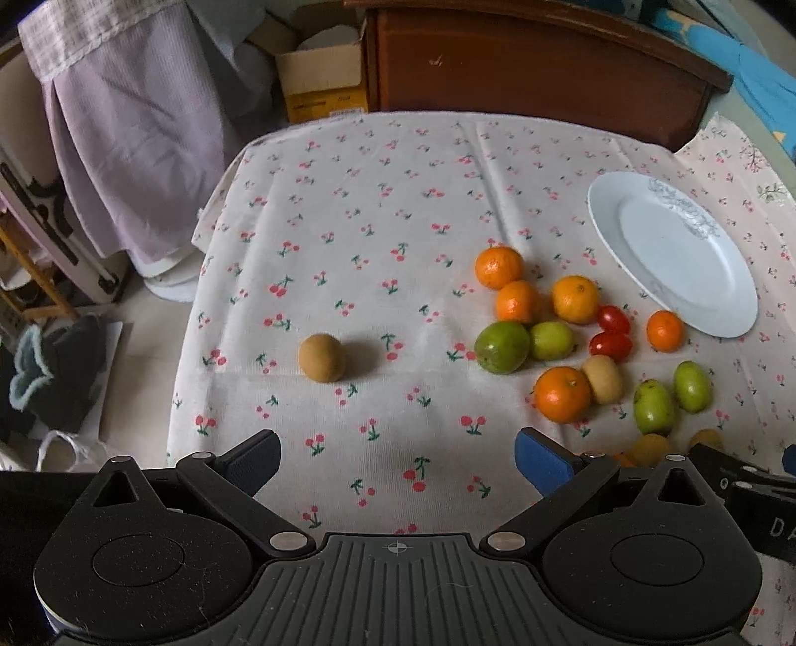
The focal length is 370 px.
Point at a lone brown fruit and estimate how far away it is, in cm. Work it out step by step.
Position in the image: (322, 358)
Edge pixels: (321, 334), (321, 382)
Apparent size = 382 - 334 = 48 px
Actual size ≈ 2.6 cm
Distance from the camera = focal length × actual size / apparent size = 370 × 2.6 / 48 = 20.0 cm
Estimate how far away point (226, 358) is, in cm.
21.3
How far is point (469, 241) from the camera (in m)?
0.265
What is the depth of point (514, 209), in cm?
28.2
